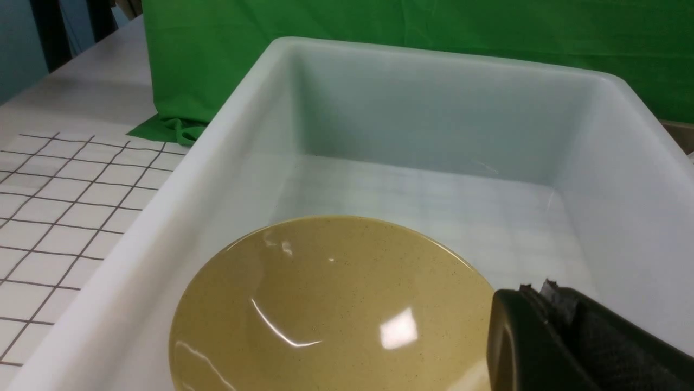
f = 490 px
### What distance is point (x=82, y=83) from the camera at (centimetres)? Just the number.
80.7

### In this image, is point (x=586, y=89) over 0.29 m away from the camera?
yes

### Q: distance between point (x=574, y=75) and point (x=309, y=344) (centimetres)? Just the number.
43.1

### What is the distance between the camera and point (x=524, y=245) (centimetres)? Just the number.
53.4

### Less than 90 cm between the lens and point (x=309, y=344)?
yes

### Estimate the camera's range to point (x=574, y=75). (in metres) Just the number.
0.566

